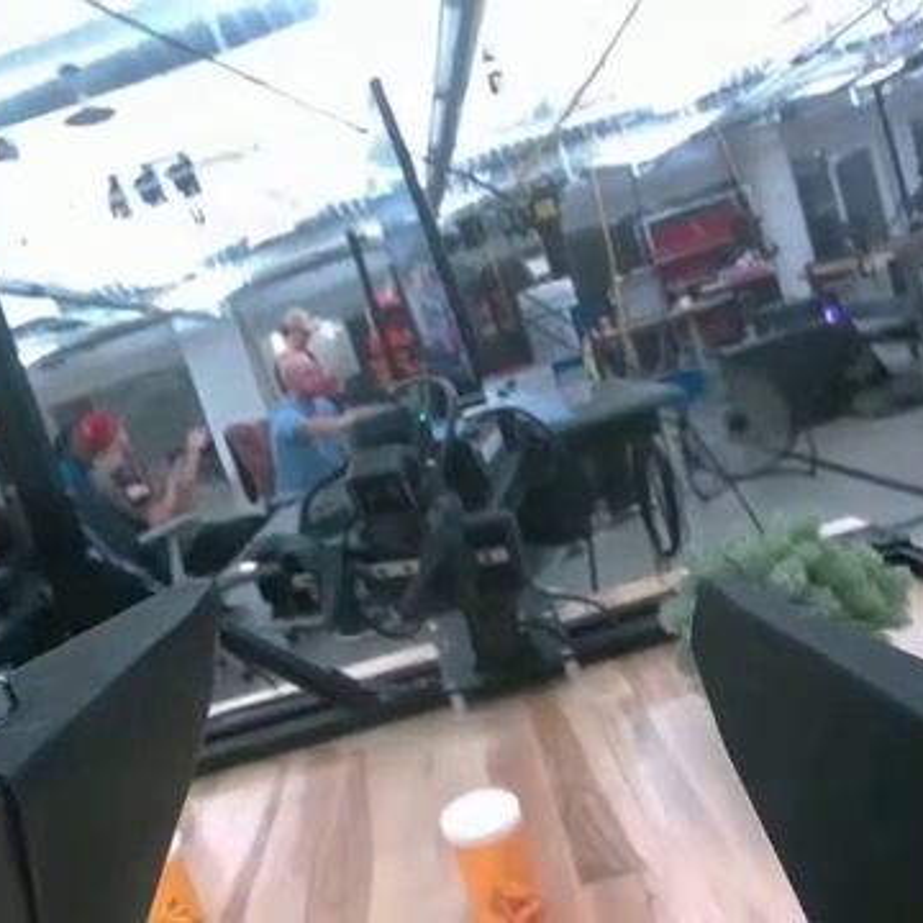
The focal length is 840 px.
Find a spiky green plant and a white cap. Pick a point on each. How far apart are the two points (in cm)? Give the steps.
Spiky green plant: at (829, 575), depth ≈ 50.6 cm
White cap: at (483, 816), depth ≈ 46.4 cm
Offset in the image plane ≈ 25.2 cm
Depth offset = 50.6 − 46.4 = 4.2 cm
Straight-line distance = √(offset in the image plane² + depth offset²) = √(25.2² + 4.2²) = 25.5 cm
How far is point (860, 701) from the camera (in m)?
0.07
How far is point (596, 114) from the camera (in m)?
4.25
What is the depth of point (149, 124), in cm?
414.6
